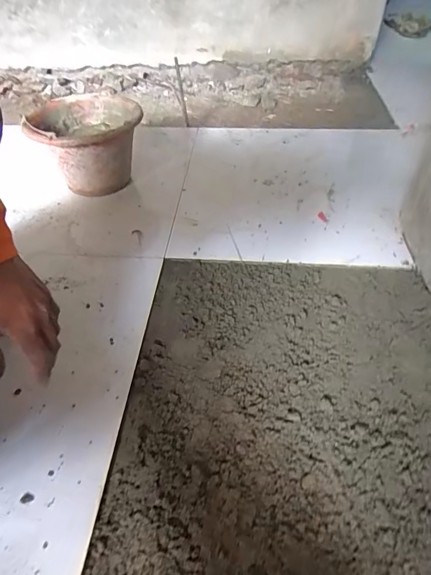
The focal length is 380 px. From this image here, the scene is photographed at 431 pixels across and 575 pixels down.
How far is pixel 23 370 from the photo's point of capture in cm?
59.8

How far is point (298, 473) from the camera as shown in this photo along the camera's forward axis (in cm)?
48.6

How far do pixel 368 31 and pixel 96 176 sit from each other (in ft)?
4.317

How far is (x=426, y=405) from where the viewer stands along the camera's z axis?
0.546 meters

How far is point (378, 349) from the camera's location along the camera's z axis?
61.8 centimetres

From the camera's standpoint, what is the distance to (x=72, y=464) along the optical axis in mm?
491

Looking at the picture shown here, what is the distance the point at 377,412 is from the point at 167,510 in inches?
12.22

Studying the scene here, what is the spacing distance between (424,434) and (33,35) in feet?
6.949

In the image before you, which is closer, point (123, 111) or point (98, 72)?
point (123, 111)

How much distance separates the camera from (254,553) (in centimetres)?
42.3

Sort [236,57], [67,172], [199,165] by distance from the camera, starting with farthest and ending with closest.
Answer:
[236,57] > [199,165] > [67,172]

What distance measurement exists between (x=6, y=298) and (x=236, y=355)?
0.362 meters

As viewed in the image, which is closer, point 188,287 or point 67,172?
point 188,287

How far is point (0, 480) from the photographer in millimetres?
482

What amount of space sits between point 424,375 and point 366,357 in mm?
85

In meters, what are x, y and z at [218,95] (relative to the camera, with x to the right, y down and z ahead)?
(0.012, -0.824, 1.644)

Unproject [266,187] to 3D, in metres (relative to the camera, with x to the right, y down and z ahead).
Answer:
(0.128, -0.253, 0.967)

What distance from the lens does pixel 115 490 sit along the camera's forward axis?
1.563ft

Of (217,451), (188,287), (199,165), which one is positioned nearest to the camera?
(217,451)

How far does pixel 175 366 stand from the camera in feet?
1.968

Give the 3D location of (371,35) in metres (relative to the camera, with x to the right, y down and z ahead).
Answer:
(0.636, -1.026, 1.559)

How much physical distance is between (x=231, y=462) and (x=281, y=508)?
0.262ft

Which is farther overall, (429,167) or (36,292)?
(429,167)
